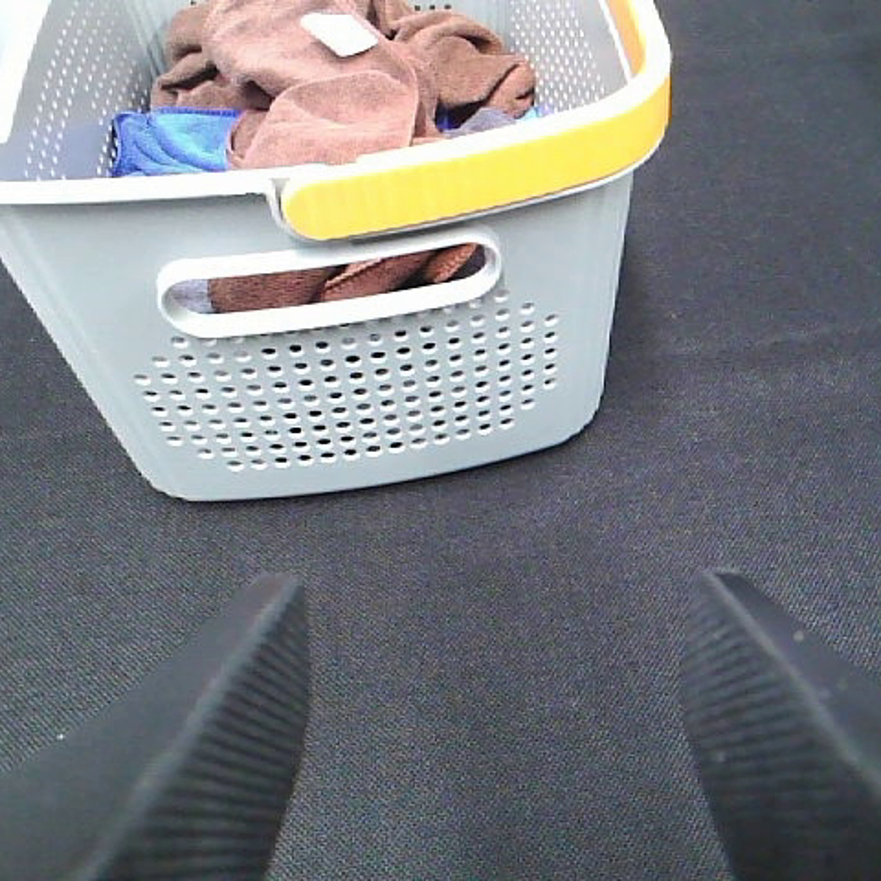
Operator: If the robot was trying to centre the blue cloth at 167,138, did its aim overshoot to the left?
Robot: no
Operator: To move the blue cloth at 167,138 toward the middle of the image, do I slide it left or right?
Robot: right
